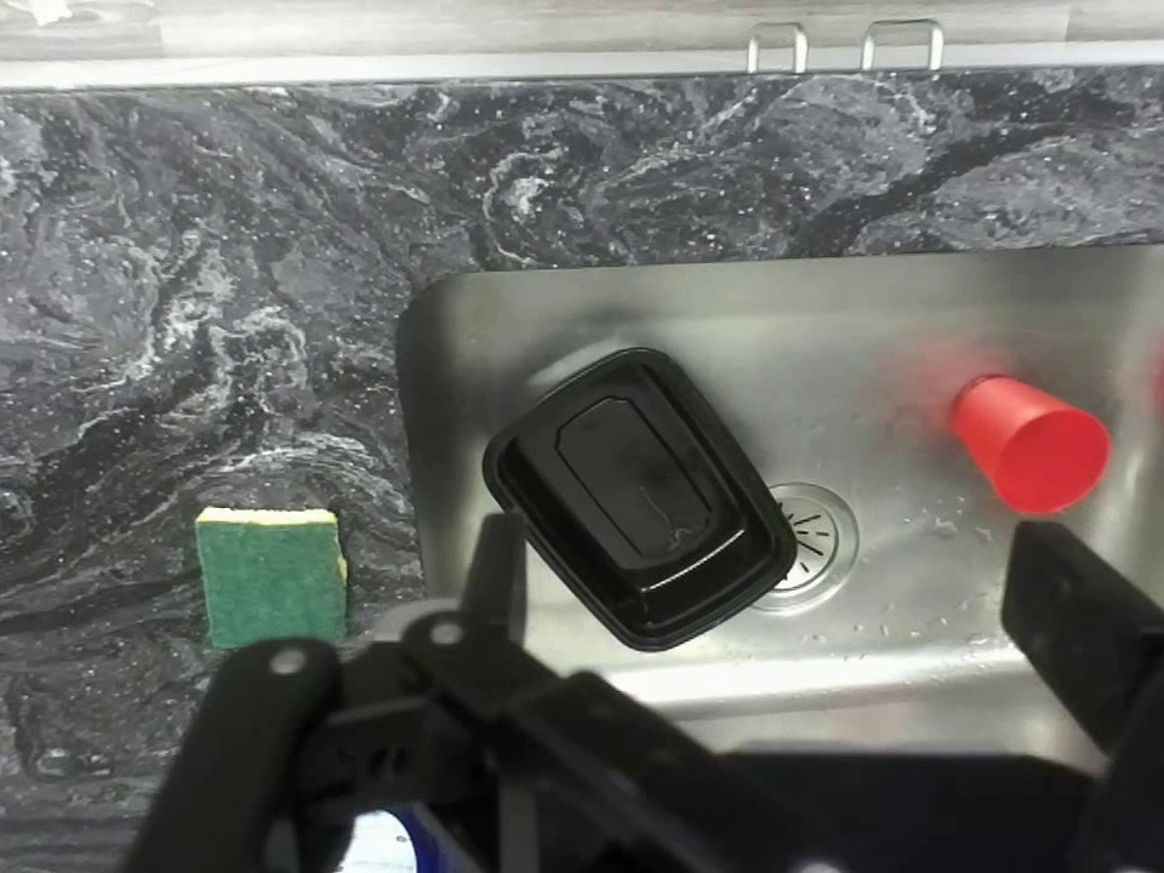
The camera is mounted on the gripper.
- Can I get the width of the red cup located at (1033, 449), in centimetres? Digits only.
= 7.4
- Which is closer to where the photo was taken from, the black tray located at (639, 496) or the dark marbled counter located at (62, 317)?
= dark marbled counter
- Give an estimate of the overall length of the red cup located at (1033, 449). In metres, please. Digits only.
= 0.106
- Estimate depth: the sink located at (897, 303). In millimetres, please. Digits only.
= 600
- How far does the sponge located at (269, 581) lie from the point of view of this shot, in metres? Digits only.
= 0.473
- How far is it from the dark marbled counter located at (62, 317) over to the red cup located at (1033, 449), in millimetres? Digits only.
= 546
